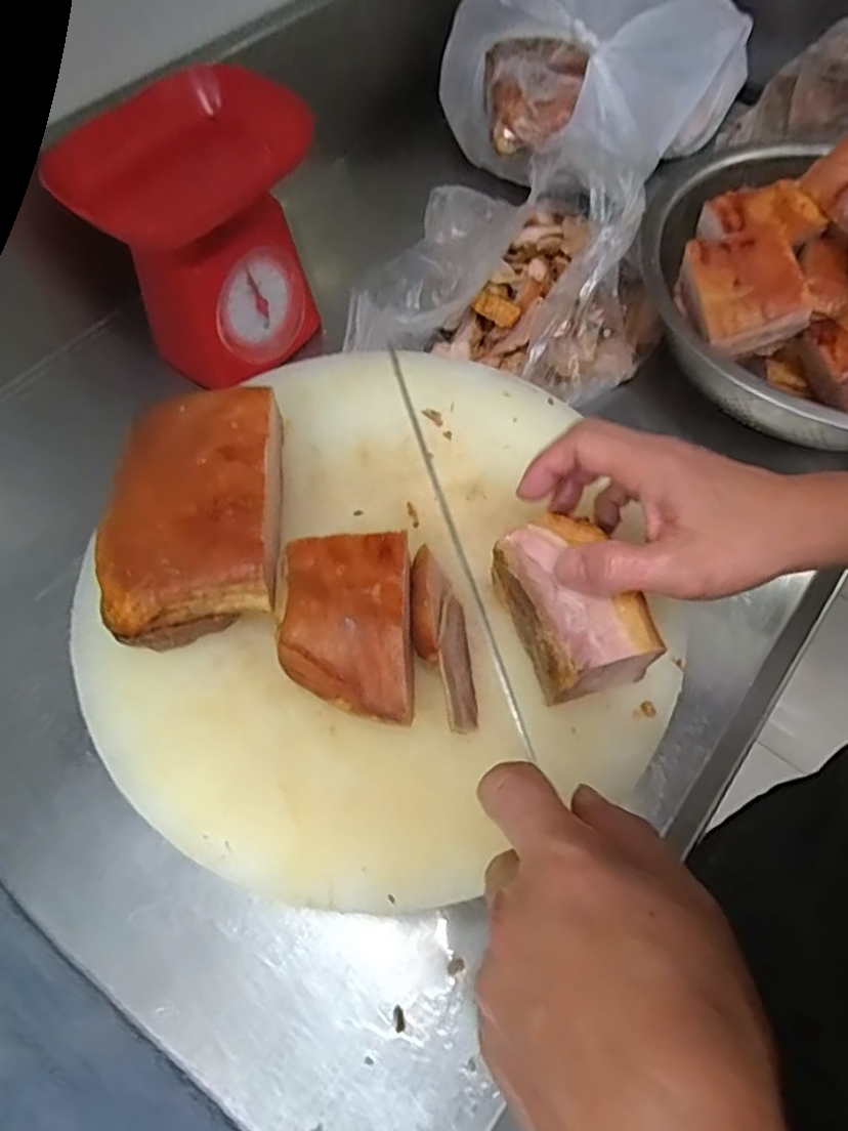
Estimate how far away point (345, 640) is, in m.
0.327
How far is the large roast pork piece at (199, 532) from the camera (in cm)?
38.2
